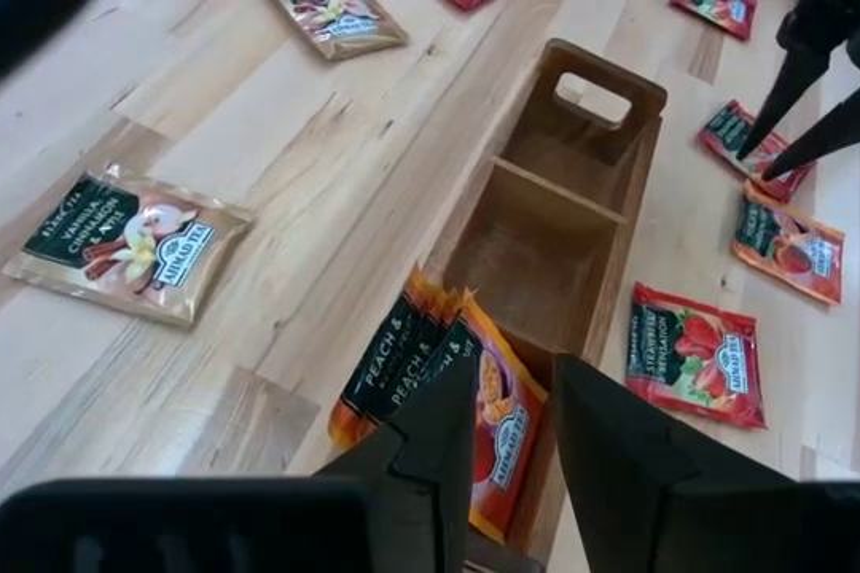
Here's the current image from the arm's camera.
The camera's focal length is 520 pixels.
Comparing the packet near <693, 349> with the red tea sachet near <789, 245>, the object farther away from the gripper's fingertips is the red tea sachet.
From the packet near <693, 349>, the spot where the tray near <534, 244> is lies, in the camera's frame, 3.3 in to the left, 2.2 in up and 0.0 in back.
